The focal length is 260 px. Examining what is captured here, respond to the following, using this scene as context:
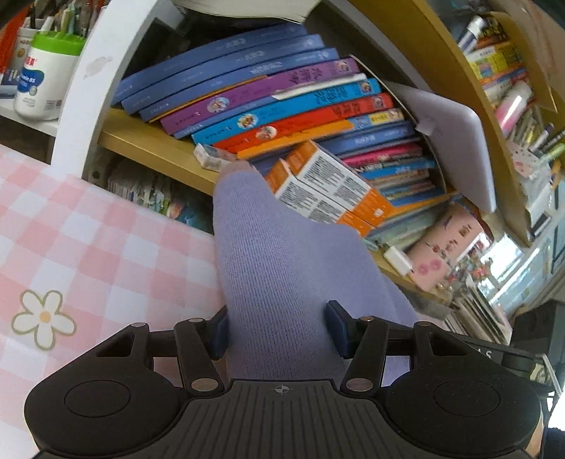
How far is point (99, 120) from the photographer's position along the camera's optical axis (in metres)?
0.16

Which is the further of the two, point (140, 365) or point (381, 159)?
point (381, 159)

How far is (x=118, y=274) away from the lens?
0.478 ft

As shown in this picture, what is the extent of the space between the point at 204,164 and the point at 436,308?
549 millimetres

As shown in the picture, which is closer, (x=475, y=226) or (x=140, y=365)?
(x=140, y=365)

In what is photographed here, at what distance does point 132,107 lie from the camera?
22.5 centimetres

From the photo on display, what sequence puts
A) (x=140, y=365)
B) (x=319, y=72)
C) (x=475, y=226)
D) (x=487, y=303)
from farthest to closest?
1. (x=487, y=303)
2. (x=475, y=226)
3. (x=319, y=72)
4. (x=140, y=365)

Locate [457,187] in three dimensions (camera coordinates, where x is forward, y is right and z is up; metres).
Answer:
(0.373, 0.297, 0.096)

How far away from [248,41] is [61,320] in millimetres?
295

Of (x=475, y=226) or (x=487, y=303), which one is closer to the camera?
(x=475, y=226)

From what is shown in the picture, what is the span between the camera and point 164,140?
0.24 metres

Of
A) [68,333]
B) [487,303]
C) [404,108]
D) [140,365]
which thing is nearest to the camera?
[140,365]

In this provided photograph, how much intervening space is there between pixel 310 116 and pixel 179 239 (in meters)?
0.20

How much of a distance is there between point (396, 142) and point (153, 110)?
1.036ft

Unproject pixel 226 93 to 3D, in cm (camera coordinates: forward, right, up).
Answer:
(24.7, -6.1, 16.2)

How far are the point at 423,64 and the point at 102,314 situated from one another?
1.426ft

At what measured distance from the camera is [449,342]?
7.5cm

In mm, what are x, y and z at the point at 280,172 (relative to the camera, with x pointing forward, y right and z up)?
(283, -3, 78)

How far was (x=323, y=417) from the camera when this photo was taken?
0.05 m

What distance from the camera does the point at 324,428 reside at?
0.151 feet

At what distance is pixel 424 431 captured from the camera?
40mm

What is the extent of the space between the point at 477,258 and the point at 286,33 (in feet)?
2.12

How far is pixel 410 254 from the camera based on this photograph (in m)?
0.45
